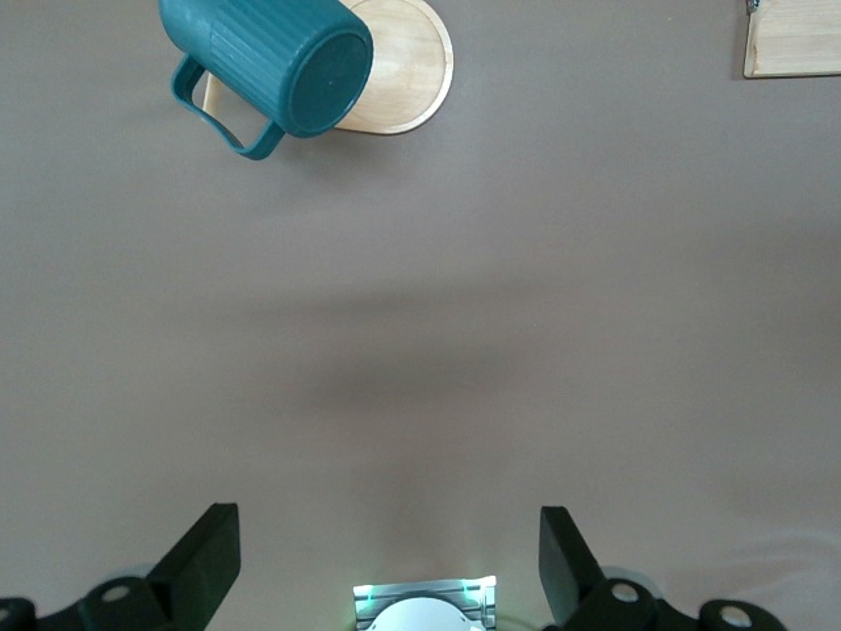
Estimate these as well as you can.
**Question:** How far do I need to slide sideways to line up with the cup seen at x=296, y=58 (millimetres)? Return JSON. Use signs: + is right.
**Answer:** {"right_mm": -56}

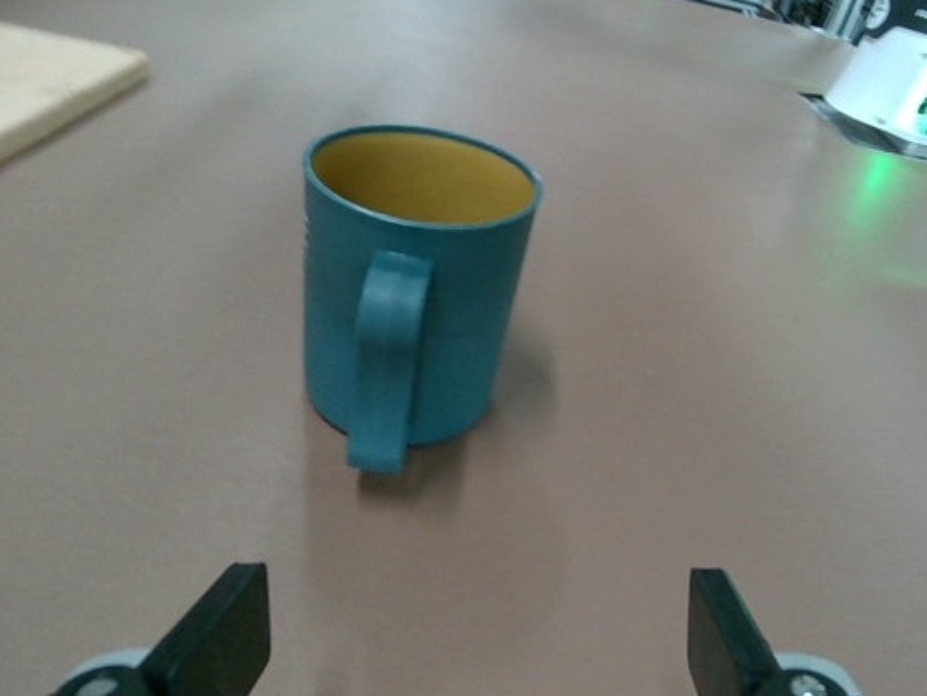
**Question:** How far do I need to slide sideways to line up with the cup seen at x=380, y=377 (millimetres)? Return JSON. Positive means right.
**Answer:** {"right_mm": -34}

